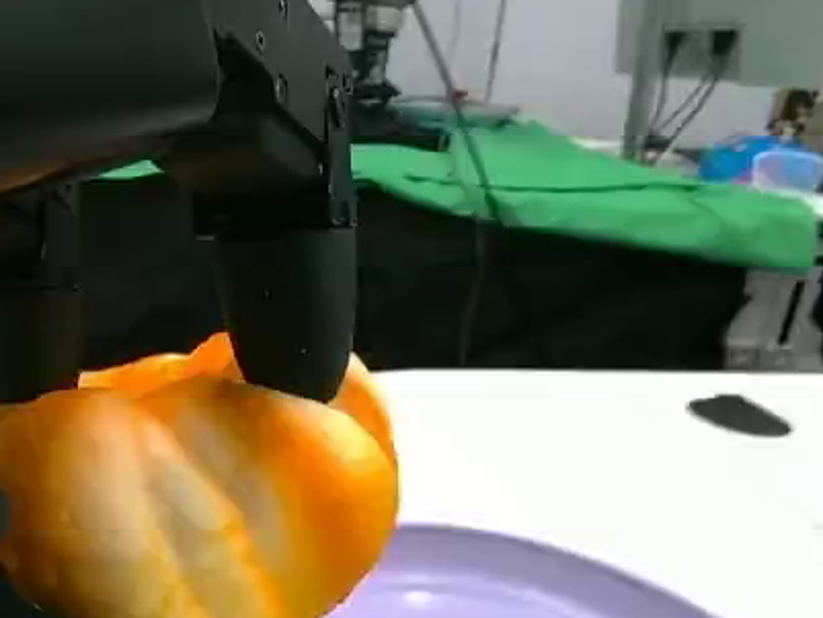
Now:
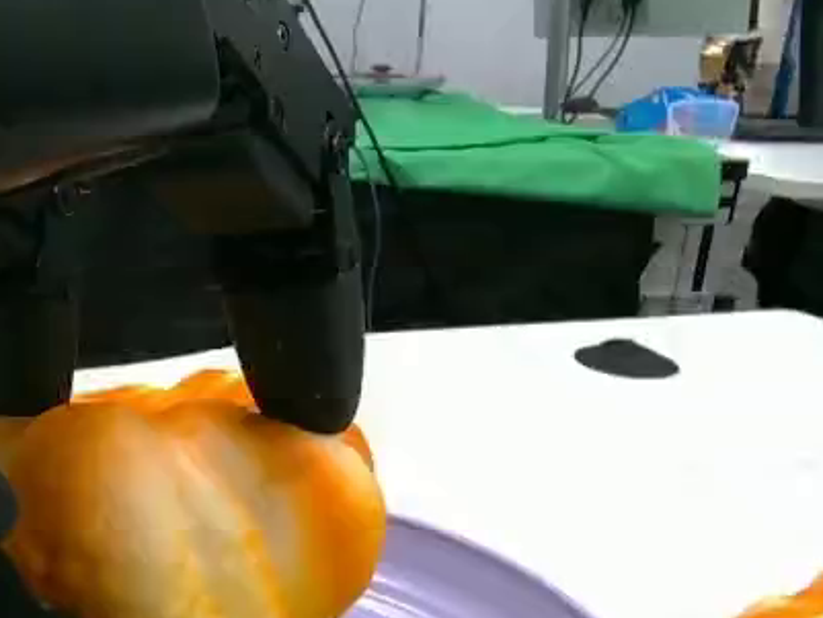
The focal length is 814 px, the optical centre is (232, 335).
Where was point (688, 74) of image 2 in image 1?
[760, 118]
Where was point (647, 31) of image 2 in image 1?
[736, 80]
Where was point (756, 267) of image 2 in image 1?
[821, 319]
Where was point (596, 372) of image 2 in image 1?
[707, 426]
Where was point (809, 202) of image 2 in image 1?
out of view
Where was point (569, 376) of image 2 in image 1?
[684, 429]
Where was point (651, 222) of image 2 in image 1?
[743, 276]
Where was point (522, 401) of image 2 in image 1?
[644, 451]
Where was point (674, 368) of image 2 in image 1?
[787, 428]
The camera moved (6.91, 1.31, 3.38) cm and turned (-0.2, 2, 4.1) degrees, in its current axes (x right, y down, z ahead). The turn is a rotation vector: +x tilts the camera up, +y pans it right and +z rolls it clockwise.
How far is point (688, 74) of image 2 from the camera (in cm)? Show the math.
Same point in image 1: (760, 118)
Lens distortion: too large to triangulate
Depth ≈ 207.4 cm
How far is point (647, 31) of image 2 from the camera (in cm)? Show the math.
Same point in image 1: (736, 80)
Lens distortion: too large to triangulate
Depth ≈ 120.5 cm
